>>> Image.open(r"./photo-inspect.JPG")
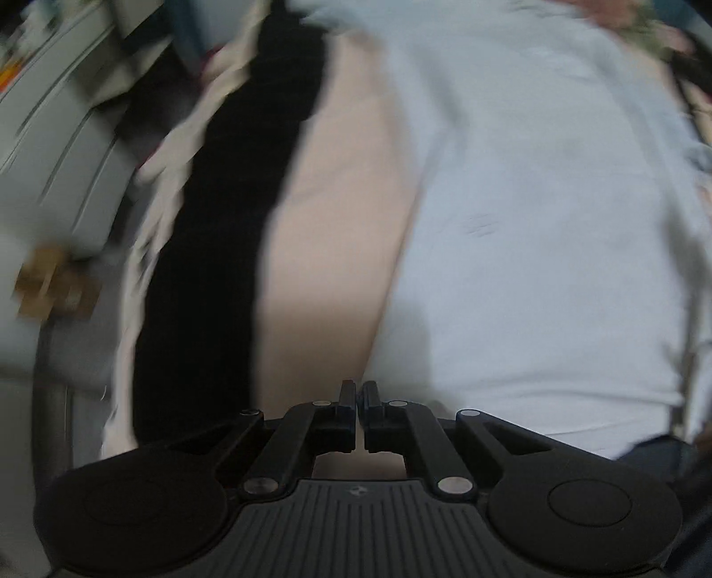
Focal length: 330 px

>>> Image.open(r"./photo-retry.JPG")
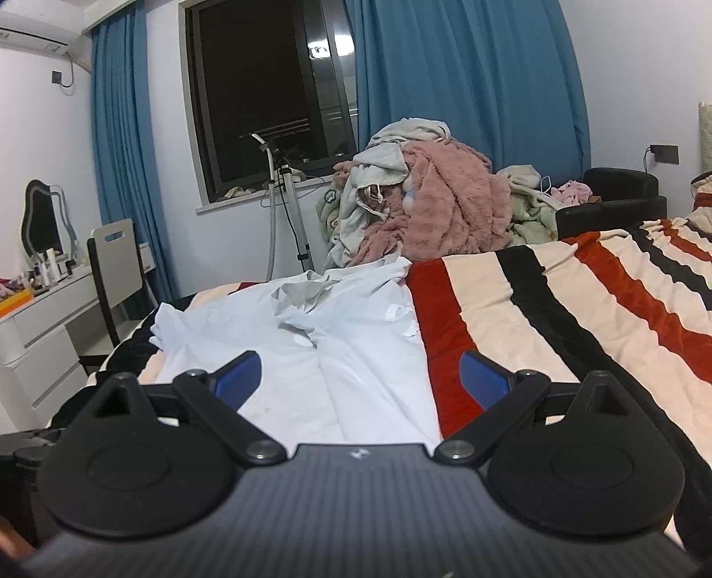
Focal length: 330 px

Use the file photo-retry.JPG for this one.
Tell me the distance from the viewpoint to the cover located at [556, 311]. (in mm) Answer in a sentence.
The distance between the camera and the cover located at [556, 311] comes out to 491 millimeters.
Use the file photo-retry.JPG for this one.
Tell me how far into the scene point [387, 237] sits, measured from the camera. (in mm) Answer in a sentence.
Along the camera's viewing axis, point [387, 237] is 1293 millimeters out.
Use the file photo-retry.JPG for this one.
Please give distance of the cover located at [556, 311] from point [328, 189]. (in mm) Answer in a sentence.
The actual distance between the cover located at [556, 311] and point [328, 189] is close to 1245 millimeters.
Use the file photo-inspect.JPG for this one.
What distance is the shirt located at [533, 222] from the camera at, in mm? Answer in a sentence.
The camera is separated from the shirt located at [533, 222] by 230 millimeters.
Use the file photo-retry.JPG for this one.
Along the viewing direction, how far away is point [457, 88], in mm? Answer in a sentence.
The camera is separated from point [457, 88] by 1529 millimeters.
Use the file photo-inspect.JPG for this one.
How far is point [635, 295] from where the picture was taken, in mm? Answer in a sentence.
In camera coordinates, point [635, 295] has a depth of 213 millimeters.
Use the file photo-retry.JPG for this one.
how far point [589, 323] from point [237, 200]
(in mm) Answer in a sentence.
Measured in 3D, the distance from point [589, 323] to point [237, 200] is 1793 millimeters.
